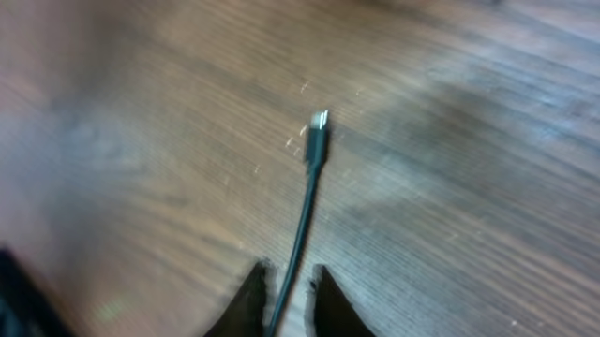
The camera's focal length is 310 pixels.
Query: what is distance of pixel (232,107) to the camera
A rough figure will do. Don't use digits.
Result: nineteen centimetres
Query: How far does pixel (159,28) lie from the point of view of this shot? A rough figure will do. Don't use digits.
Result: twenty-one centimetres
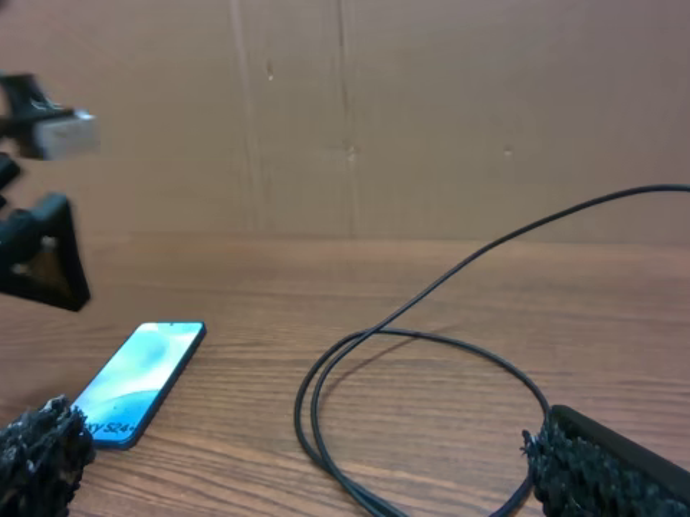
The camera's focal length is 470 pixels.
Query: what is distance of pixel (49,359) to the camera
A rough figure will do. Don't use digits.
Result: forty-five centimetres
Query: How far does pixel (511,474) lie from the point of view of this shot? A rough figure will do. Don't use digits.
Result: thirty centimetres
